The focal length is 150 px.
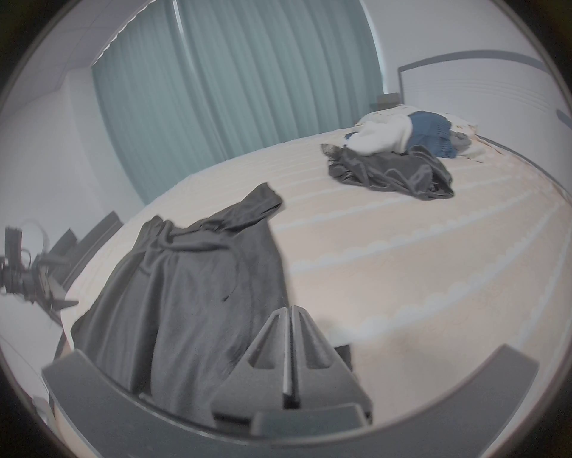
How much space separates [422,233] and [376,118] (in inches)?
38.27

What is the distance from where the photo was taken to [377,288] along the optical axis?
117mm

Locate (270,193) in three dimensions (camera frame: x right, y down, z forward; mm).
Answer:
(-26, -60, 261)

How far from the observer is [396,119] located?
0.834 ft

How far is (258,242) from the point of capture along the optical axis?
0.649ft

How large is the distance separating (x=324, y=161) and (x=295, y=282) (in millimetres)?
397

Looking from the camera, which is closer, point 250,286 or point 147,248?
point 250,286

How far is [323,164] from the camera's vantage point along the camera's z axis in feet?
1.339

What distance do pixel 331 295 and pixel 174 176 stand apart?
2.205 meters

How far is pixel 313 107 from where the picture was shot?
1.178m

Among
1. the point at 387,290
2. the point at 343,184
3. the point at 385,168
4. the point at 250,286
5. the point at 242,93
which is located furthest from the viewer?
the point at 242,93

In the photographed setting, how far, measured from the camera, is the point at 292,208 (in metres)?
0.260

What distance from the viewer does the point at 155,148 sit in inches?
54.55

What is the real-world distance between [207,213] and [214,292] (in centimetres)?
24.9

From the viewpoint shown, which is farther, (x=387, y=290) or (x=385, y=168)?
(x=385, y=168)

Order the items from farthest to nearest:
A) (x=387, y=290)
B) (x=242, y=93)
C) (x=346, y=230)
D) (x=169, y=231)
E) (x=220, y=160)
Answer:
(x=220, y=160) > (x=242, y=93) > (x=169, y=231) > (x=346, y=230) > (x=387, y=290)

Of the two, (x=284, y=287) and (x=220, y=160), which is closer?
(x=284, y=287)

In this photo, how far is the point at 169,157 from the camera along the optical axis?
1.476 meters

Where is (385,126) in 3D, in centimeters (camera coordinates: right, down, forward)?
(21.4, -21.8, 25.4)

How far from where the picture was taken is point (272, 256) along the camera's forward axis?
17.3 centimetres

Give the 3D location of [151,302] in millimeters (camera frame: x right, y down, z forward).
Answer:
(-192, 106, 165)

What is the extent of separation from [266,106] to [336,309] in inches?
63.86

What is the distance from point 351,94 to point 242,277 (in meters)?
1.748
